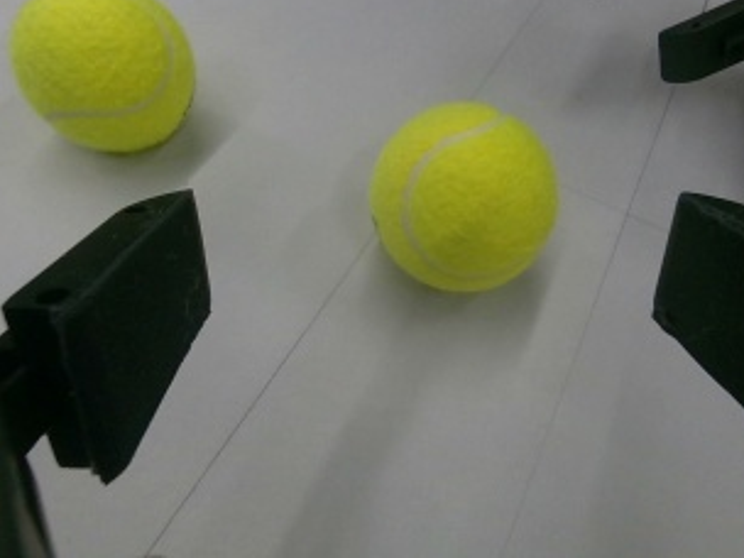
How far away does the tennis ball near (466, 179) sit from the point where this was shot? Roughly 163 millimeters.
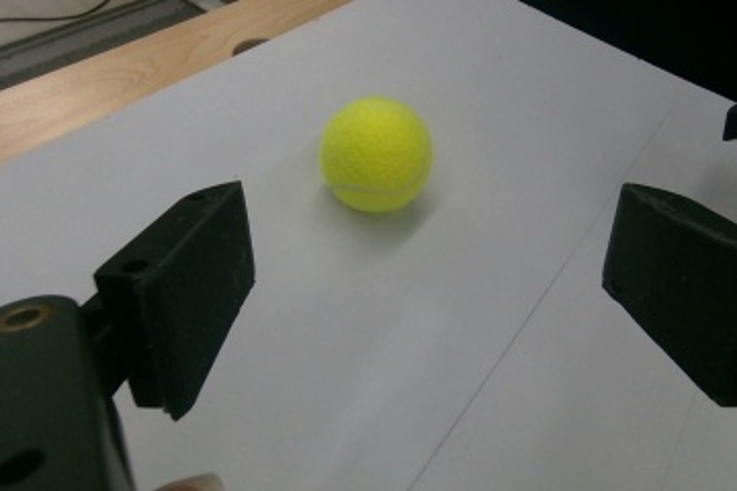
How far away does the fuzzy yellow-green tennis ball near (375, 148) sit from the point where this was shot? Roughly 233 millimeters.
